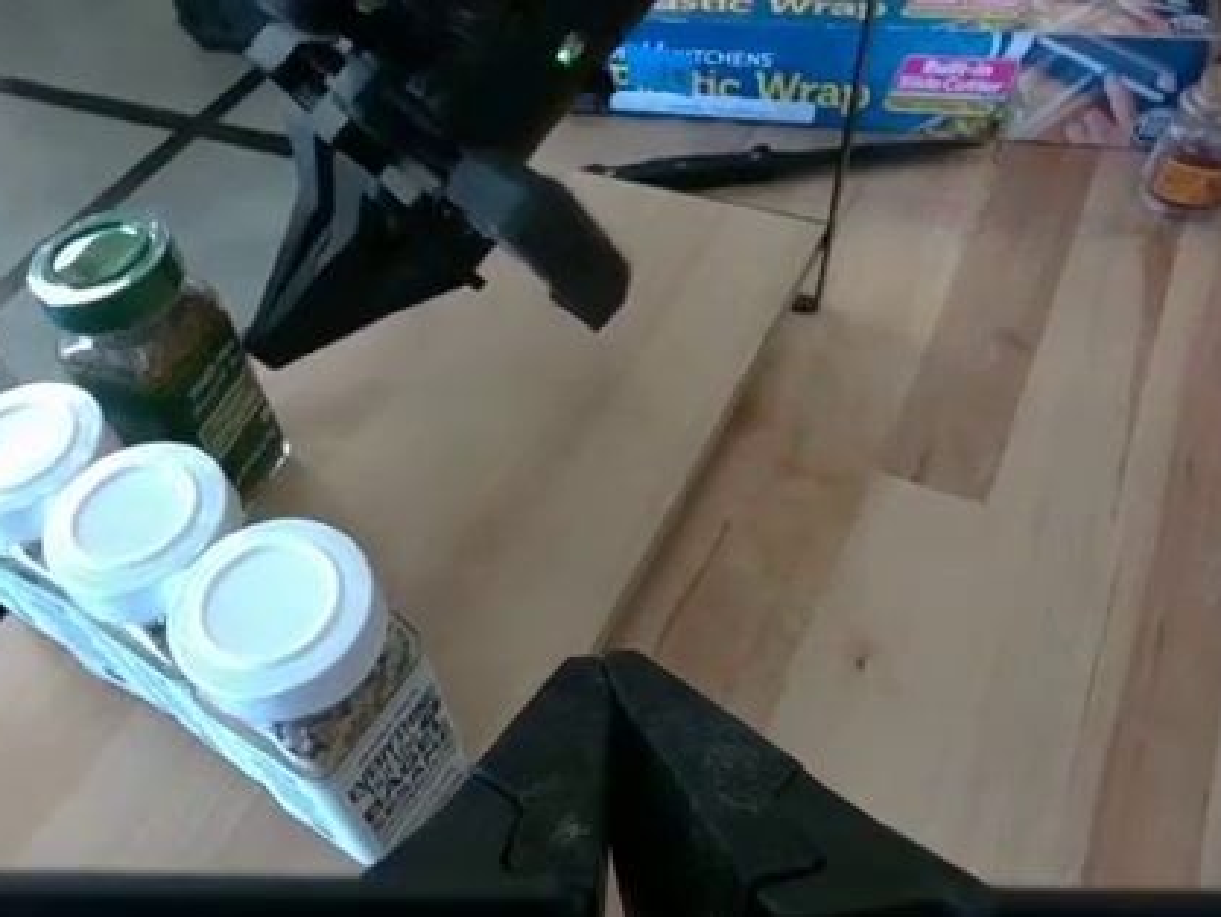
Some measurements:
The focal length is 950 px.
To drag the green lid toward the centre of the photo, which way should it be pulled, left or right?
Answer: right
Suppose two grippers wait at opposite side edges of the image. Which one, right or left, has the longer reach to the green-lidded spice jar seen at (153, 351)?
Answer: right
